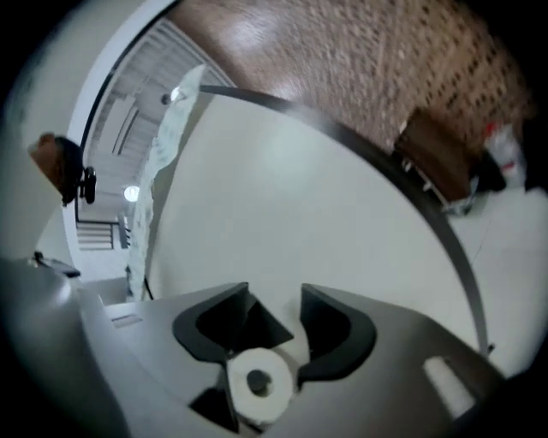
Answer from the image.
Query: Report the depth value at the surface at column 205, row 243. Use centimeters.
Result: 20.4 cm
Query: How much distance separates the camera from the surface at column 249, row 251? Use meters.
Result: 0.169 m
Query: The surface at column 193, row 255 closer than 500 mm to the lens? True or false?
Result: true
